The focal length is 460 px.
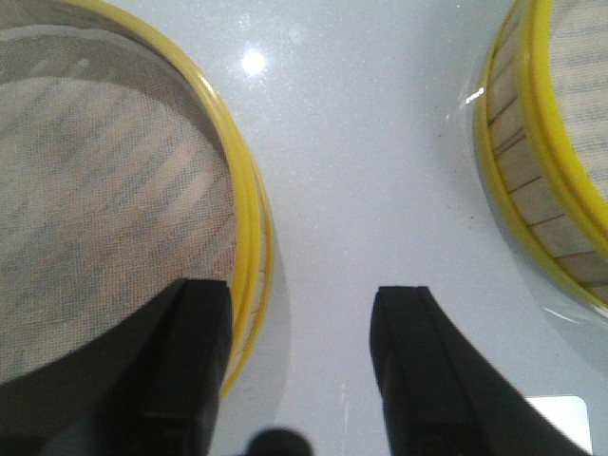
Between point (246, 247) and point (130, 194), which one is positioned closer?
point (246, 247)

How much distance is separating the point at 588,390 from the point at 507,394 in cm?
18.7

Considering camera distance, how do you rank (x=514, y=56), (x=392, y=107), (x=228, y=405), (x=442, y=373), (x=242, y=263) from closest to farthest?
(x=442, y=373)
(x=242, y=263)
(x=514, y=56)
(x=228, y=405)
(x=392, y=107)

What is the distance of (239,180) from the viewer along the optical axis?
0.18 meters

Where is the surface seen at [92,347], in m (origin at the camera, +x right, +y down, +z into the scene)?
(-0.036, 0.024, 0.081)

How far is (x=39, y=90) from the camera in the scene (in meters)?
0.24

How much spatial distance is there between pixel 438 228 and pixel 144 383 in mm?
187

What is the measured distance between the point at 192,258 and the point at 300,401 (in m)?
0.09

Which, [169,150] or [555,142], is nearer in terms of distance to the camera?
[555,142]

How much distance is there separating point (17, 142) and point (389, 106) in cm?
19.1

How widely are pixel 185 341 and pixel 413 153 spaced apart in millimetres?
184

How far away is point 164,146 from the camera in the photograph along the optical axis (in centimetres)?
22.9

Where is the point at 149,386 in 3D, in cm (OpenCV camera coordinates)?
(-2.6, 3.0, 7.9)

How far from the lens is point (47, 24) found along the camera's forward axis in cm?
22.4

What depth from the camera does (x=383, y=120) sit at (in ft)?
0.82

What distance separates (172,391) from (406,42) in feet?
0.76

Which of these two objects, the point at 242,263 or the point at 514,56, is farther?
the point at 514,56

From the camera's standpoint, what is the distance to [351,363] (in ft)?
0.74

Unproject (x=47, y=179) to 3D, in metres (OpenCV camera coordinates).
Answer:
(-0.127, -0.014, 0.232)

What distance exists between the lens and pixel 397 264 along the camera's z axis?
9.27 inches

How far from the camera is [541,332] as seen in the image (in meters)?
0.23

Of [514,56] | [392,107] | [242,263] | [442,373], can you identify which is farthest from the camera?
[392,107]

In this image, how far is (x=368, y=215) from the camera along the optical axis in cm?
24.1
